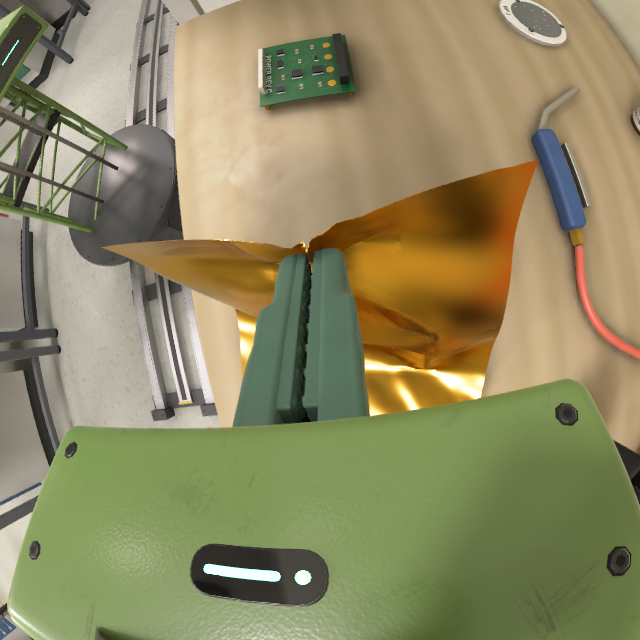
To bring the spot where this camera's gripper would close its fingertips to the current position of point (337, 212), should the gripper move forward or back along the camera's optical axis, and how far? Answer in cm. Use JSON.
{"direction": "forward", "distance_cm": 13.8}

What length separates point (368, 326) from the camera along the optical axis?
0.202 metres

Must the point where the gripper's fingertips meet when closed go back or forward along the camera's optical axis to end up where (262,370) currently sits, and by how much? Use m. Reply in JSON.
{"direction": "back", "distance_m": 0.065}

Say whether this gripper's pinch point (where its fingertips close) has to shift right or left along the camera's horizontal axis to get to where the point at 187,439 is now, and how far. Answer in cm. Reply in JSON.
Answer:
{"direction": "left", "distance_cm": 2.2}

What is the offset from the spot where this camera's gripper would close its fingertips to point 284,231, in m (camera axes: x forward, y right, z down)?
(0.145, -0.031, -0.051)

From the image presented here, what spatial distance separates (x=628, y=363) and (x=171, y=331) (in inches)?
47.36

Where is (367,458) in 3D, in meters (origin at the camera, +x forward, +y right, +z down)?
(0.043, 0.007, 0.020)

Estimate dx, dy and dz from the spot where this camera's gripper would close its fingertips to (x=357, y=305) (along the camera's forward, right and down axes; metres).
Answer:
(0.042, 0.022, 0.021)

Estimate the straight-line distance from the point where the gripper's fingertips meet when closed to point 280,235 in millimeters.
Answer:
157

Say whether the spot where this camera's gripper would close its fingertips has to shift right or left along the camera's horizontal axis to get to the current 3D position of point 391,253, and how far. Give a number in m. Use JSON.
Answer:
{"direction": "right", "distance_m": 0.033}

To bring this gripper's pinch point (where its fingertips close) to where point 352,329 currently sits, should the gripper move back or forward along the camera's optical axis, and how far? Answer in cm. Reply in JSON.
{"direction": "back", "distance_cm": 5.9}

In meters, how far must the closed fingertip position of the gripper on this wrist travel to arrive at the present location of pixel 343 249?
0.015

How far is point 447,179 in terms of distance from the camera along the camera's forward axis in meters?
0.266

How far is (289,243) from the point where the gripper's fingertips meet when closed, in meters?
0.153

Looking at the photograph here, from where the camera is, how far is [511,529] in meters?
0.030

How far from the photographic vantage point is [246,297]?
0.170m

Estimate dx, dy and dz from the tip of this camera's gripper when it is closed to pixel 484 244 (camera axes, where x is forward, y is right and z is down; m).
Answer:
(0.006, 0.085, -0.009)

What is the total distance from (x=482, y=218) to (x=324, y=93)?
0.751 feet

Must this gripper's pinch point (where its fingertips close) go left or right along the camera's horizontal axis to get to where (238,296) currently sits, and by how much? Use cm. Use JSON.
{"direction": "left", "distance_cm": 4.3}

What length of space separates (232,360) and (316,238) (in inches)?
8.29
